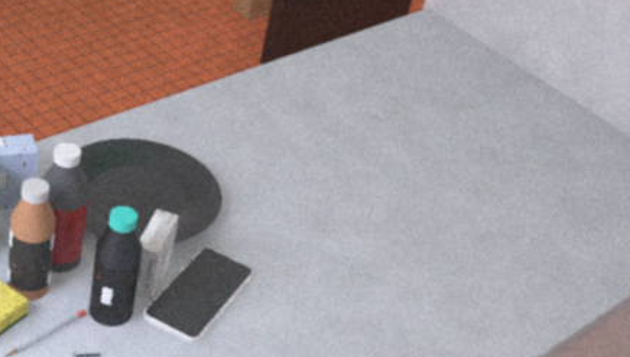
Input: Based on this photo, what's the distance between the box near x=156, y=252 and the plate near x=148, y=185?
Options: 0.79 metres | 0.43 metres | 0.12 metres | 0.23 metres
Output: 0.23 metres
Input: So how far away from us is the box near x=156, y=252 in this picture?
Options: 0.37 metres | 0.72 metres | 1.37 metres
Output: 1.37 metres
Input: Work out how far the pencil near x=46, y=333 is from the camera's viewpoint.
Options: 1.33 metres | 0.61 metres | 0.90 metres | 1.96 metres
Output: 1.33 metres
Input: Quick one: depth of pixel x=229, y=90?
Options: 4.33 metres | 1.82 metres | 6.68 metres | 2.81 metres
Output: 1.82 metres
